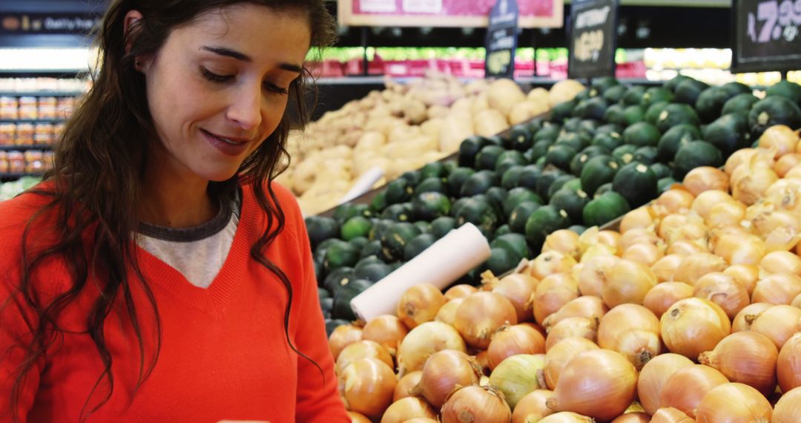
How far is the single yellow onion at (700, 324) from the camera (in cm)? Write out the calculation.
Edge pixels: (660, 328), (731, 328)
Actual size: about 15.5 cm
Apparent size = 731 - 660 = 71 px
Focal length: about 760 px
Depth = focal length * actual size / apparent size = 760 * 15.5 / 71 = 165.9 cm
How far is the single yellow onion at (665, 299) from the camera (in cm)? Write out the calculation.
Edge pixels: (647, 308), (686, 283)
Actual size: about 11.2 cm
Apparent size = sqrt((686 - 647)^2 + (308 - 283)^2) = 46 px
Depth = focal length * actual size / apparent size = 760 * 11.2 / 46 = 185.0 cm
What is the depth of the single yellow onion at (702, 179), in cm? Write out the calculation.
Edge pixels: (681, 183), (728, 177)
Actual size: about 17.7 cm
Apparent size = sqrt((728 - 681)^2 + (183 - 177)^2) = 47 px
Depth = focal length * actual size / apparent size = 760 * 17.7 / 47 = 286.2 cm
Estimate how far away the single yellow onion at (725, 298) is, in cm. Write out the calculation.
Edge pixels: (700, 277), (746, 306)
Actual size: about 12.8 cm
Apparent size = sqrt((746 - 700)^2 + (306 - 277)^2) = 54 px
Depth = focal length * actual size / apparent size = 760 * 12.8 / 54 = 180.1 cm
